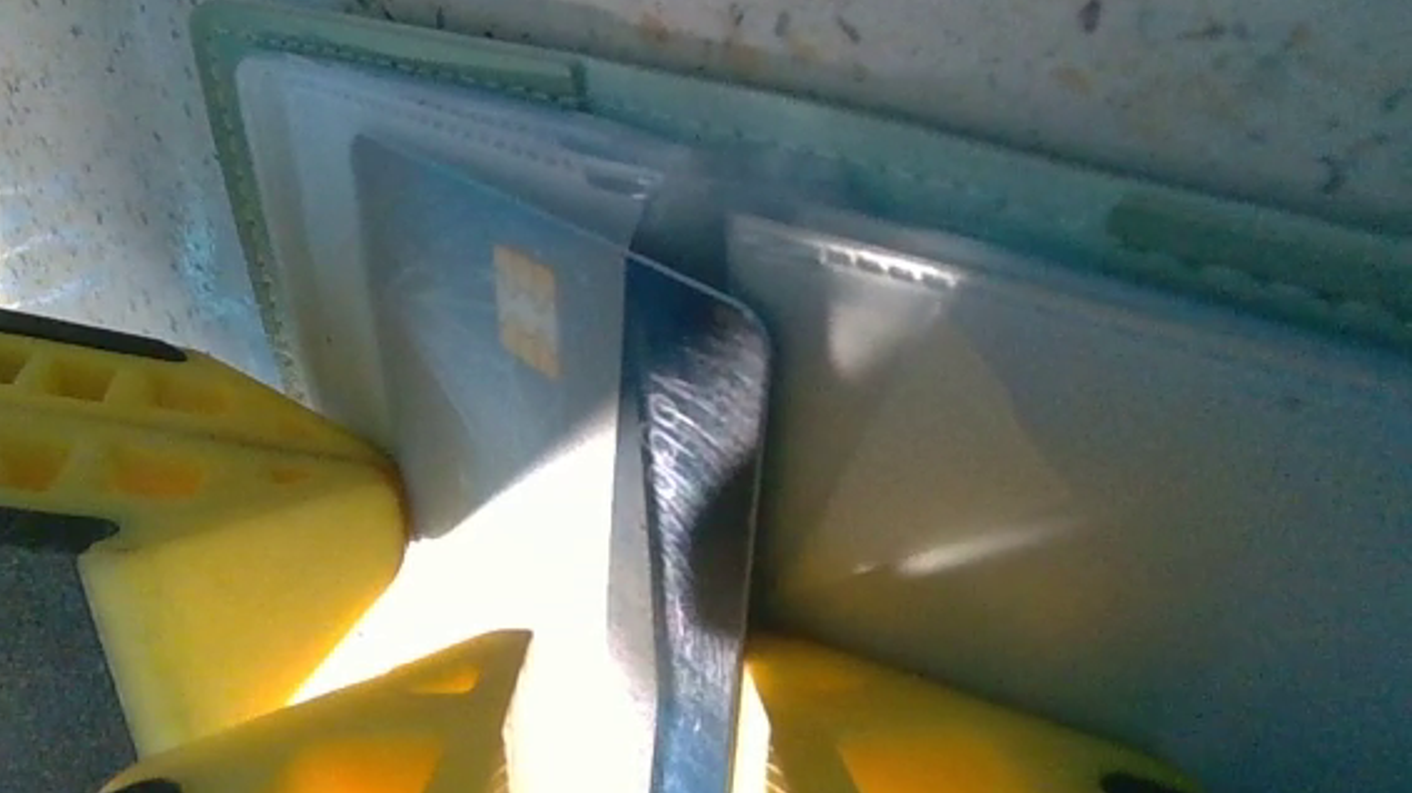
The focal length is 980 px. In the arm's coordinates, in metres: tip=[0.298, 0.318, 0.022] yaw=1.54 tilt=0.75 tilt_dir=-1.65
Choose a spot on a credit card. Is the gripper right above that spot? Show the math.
Credit card: at (490, 332)
Spot straight below the gripper: (647, 664)
Error right in the image ≈ -0.021 m
Error up in the image ≈ 0.028 m
Image right, in the arm's axes = (cos(yaw), sin(yaw)) = (cos(1.54), sin(1.54)) = (0.031, 1.000)
Image up, in the arm's axes = (-sin(yaw), cos(yaw)) = (-1.000, 0.031)
Move = error right × image right + error up × image up = -0.021 × (0.031, 1.000) + 0.028 × (-1.000, 0.031) = (-0.029, -0.020) m
Goal = tip + move = (0.298, 0.318) + (-0.029, -0.020) = (0.269, 0.298) m
Distance to move = √((-0.029)² + (-0.020)²) = 0.035 m
Lined up (within 0.02 m)? 0.035 ≥ 0.02, so no
